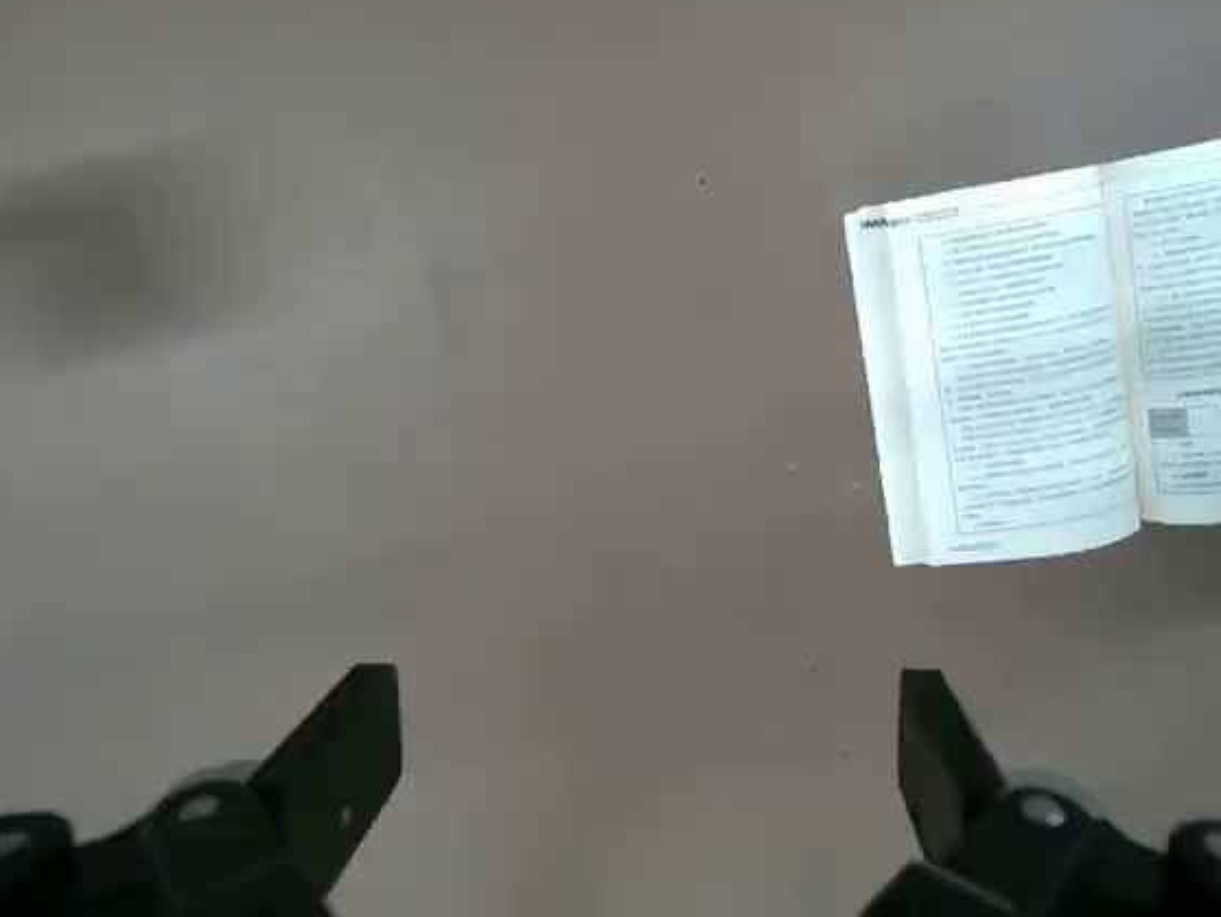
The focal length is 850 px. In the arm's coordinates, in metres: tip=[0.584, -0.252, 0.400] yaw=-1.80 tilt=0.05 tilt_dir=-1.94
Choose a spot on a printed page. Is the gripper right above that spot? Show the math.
Printed page: at (985, 283)
Going straight down, the gripper lands at: (664, 399)
Gap right in the picture ≈ 0.194 m
Gap up in the picture ≈ 0.073 m
Picture right, in the arm's axes = (cos(yaw), sin(yaw)) = (cos(-1.80), sin(-1.80)) = (-0.227, -0.974)
Picture up, in the arm's axes = (-sin(yaw), cos(yaw)) = (0.974, -0.227)
Move = gap right * picture right + gap up * picture up = 0.194 * (-0.227, -0.974) + 0.073 * (0.974, -0.227) = (0.027, -0.206) m
Goal = tip + move = (0.584, -0.252) + (0.027, -0.206) = (0.611, -0.458) m
Distance to move = sqrt(0.027^2 + (-0.206)^2) = 0.208 m
Lined up (within 0.02 m)? 0.208 >= 0.02, so no
